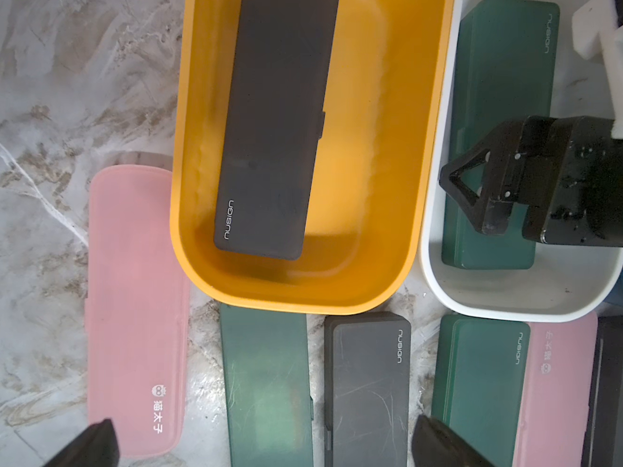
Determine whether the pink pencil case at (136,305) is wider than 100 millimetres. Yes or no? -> No
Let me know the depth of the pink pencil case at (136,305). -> Roughly 249 millimetres.
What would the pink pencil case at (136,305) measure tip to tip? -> About 215 millimetres, I think.
